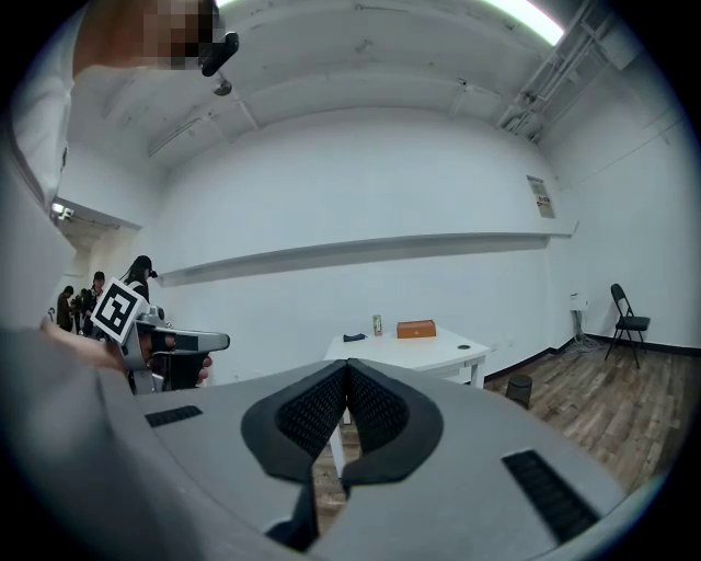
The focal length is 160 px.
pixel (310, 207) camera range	1.28 m
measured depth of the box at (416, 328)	0.98 m
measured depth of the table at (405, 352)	0.78 m
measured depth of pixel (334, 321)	1.34 m
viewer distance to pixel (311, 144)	1.34 m
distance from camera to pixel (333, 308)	1.36 m
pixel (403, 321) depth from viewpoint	1.31 m
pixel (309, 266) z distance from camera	1.40 m
